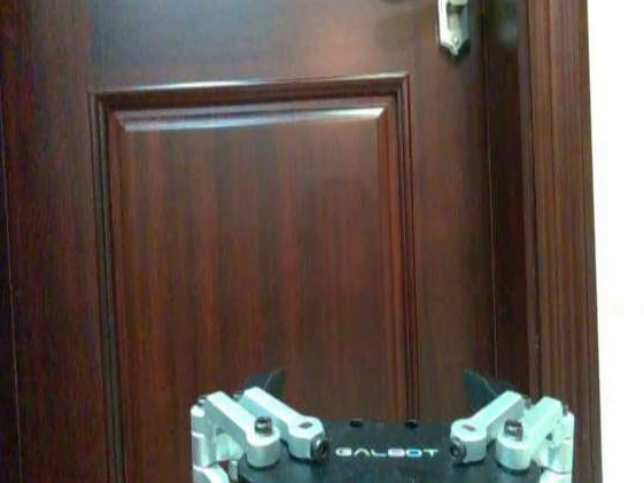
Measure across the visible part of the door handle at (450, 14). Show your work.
Physical size ~ 4.1 cm
Edges: (438, 15), (467, 14)
Size in pixels = sqrt((467 - 438)**2 + (15 - 14)**2) = 29 px
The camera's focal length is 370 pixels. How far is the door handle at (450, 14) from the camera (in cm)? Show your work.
Distance from the camera = focal length * physical size / size in pixels = 370 * 4.1 / 29 = 52.3 cm
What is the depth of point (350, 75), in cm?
53.5
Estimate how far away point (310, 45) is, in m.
0.531
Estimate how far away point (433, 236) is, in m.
0.544
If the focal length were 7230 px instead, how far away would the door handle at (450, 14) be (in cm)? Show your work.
Distance from the camera = focal length * physical size / size in pixels = 7230 * 4.1 / 29 = 1022.2 cm
